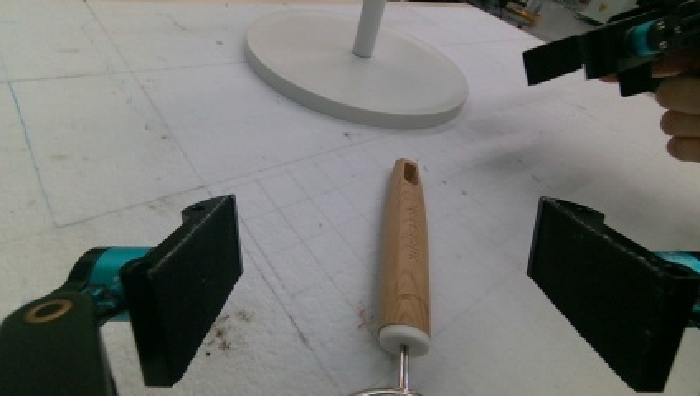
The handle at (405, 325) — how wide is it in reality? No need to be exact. 2 cm
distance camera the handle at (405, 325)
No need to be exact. 14 cm
